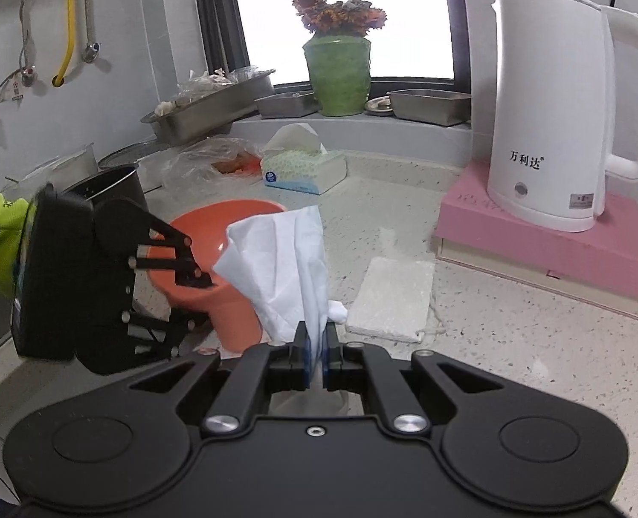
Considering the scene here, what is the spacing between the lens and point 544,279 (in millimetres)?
258

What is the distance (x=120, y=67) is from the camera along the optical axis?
662 millimetres

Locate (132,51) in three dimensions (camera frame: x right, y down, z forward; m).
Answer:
(-0.549, -0.610, 0.670)

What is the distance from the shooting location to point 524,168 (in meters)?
0.237

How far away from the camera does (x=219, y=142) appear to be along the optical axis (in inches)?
23.93

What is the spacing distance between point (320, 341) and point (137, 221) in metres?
0.165

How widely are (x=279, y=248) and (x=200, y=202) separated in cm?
47.8

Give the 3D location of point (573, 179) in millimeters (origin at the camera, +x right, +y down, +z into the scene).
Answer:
(223, -69, 207)

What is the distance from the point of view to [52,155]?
0.595 m

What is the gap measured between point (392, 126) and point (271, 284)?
431 millimetres

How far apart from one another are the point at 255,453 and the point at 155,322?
19.3cm

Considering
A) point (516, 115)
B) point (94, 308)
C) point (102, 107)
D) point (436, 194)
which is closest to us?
point (94, 308)

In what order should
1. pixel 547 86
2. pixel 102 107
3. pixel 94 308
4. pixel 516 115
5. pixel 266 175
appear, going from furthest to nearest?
pixel 102 107
pixel 266 175
pixel 516 115
pixel 547 86
pixel 94 308

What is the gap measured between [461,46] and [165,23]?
747 millimetres

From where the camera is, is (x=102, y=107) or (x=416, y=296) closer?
(x=416, y=296)

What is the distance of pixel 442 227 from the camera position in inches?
12.02

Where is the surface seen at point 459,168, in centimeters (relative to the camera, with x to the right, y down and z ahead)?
(21.2, -13.6, 43.7)

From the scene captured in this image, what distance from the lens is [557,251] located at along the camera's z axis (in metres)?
0.236

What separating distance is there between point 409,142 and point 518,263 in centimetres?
28.1

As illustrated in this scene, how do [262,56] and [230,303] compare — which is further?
[262,56]

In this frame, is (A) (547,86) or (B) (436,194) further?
(B) (436,194)

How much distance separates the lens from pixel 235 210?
1.034 ft

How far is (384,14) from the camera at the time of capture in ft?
1.418
